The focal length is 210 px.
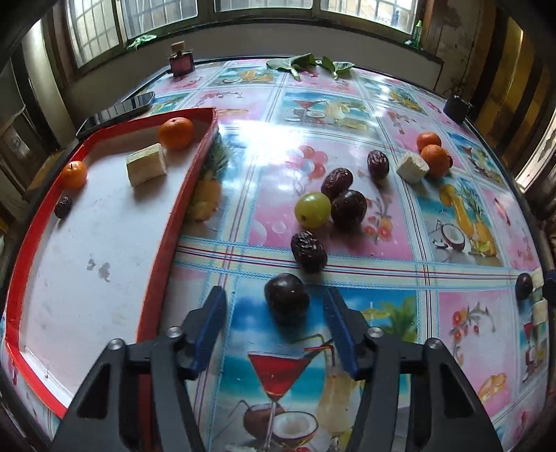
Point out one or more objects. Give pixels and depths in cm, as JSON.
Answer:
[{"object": "dark plum", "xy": [287, 298], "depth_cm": 10.5}, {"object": "red tray", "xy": [166, 236], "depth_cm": 11.2}, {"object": "bench", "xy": [382, 115], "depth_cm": 25.1}]

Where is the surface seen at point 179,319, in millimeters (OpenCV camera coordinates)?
(-59, 52, 115)

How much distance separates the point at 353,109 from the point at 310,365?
303 mm

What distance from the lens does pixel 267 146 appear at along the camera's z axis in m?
0.20

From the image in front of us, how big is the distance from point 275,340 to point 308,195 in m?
0.09

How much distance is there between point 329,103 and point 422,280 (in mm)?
257

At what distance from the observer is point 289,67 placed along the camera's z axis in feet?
1.10

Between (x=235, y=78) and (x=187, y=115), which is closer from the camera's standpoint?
(x=187, y=115)

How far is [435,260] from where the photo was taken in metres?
0.14

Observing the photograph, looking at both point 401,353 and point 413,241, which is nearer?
point 401,353

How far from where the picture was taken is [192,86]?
310mm

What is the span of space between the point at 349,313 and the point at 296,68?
45.0cm

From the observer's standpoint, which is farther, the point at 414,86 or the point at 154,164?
the point at 414,86

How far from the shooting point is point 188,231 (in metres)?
0.15

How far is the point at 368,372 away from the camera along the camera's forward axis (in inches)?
2.30

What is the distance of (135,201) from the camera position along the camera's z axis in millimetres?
158

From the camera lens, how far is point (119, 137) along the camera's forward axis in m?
0.20

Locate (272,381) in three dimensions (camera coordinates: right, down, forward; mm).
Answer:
(-2, 81, 99)
